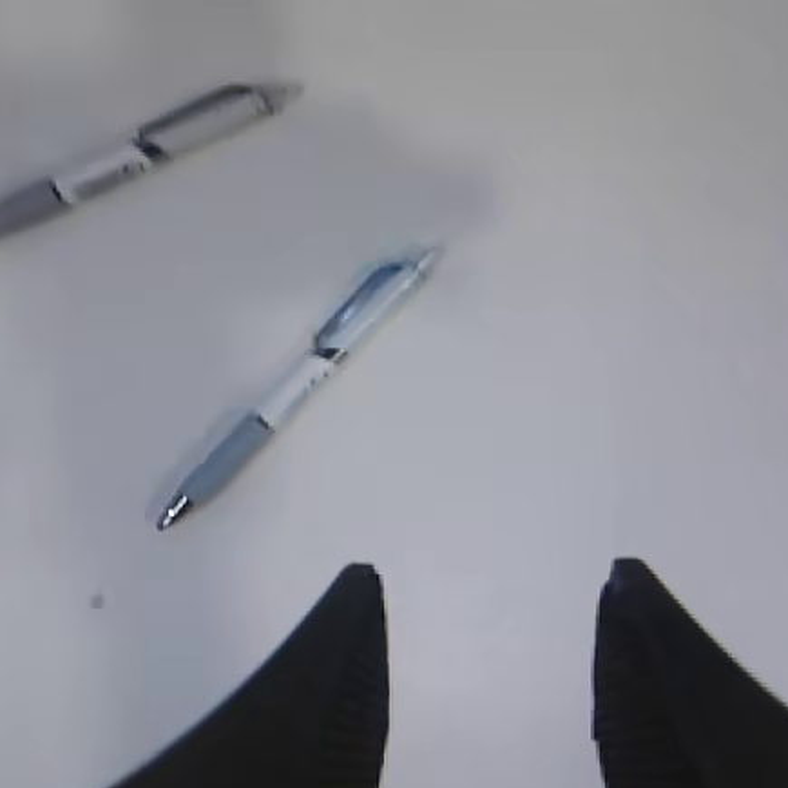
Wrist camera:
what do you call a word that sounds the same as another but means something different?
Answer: it's called a homophone, like "flour" and "flower".
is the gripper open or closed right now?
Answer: it's open
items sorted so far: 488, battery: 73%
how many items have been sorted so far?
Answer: 488 items
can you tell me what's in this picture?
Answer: two pens with grips and clips are lying on a plain pale surface, with the dark fingers of a gripper at the bottom edge.
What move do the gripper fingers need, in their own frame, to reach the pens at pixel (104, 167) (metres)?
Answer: left 0.14, up 0.02, forward 0.24
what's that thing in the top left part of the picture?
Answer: it's a pen with a grey grip, partly cut off by the edge.
